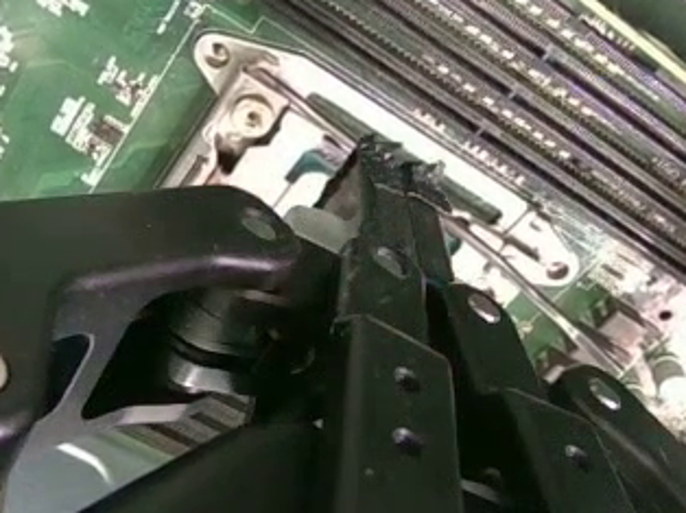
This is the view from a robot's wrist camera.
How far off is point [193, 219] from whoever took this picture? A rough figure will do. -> Roughly 0.10 m.
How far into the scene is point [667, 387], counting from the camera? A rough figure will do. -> Roughly 0.22 m.
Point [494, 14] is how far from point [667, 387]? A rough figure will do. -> Roughly 0.11 m.
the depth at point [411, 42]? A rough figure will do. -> Roughly 0.17 m.
